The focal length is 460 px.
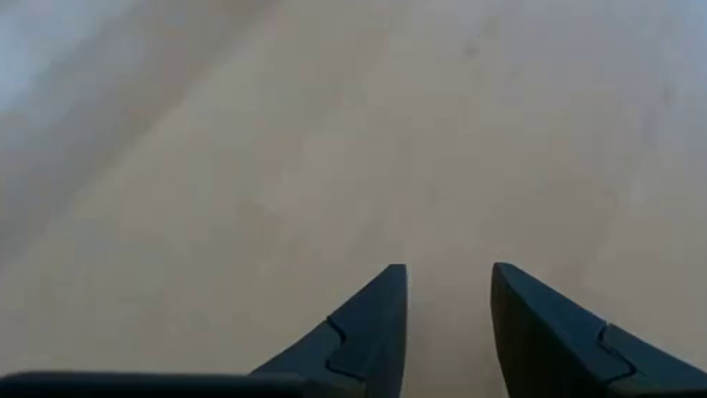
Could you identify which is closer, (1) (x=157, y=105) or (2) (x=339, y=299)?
(2) (x=339, y=299)

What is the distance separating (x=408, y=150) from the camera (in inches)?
5.65

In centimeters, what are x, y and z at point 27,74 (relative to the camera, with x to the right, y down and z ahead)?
(-12.0, -4.6, 17.9)

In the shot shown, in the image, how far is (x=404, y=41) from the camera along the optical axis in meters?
0.165

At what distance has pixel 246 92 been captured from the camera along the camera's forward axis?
0.533ft

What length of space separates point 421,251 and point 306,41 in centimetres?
9.1

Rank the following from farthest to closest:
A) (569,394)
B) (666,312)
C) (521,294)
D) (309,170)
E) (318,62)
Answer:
(318,62)
(309,170)
(666,312)
(521,294)
(569,394)

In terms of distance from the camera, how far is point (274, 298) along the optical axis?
0.128 metres

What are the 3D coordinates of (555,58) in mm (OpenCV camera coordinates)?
(70, -49, 153)

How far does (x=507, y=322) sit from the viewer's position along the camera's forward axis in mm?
86

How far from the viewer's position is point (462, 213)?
0.132m

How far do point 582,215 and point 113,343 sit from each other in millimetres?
135

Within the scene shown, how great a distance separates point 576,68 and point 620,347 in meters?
0.117

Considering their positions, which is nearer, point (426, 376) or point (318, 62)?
point (426, 376)

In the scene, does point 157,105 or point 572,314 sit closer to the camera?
point 572,314

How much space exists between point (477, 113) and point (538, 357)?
9.3cm

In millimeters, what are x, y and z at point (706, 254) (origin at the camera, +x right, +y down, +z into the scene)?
(97, 15, 116)

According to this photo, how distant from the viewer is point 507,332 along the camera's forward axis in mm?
86

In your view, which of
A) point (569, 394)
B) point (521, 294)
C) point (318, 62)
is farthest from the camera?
point (318, 62)

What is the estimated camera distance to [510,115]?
14.5 centimetres

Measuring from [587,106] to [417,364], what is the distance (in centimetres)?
9.8

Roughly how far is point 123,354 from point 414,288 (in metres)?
0.079

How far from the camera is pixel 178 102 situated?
6.46 inches
